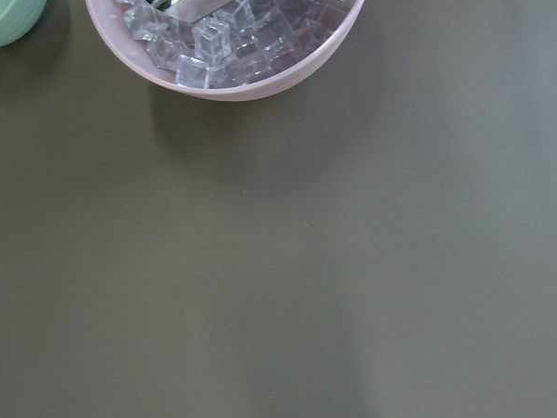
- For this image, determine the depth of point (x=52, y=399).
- Roughly 37 cm
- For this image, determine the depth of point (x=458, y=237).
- Roughly 32 cm
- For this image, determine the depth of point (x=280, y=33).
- Roughly 30 cm
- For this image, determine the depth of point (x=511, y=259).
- Roughly 31 cm
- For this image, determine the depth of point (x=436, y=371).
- Roughly 32 cm
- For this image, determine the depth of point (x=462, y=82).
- Roughly 33 cm
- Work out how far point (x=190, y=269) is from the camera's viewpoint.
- Roughly 35 cm
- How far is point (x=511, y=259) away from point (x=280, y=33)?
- Roughly 23 cm
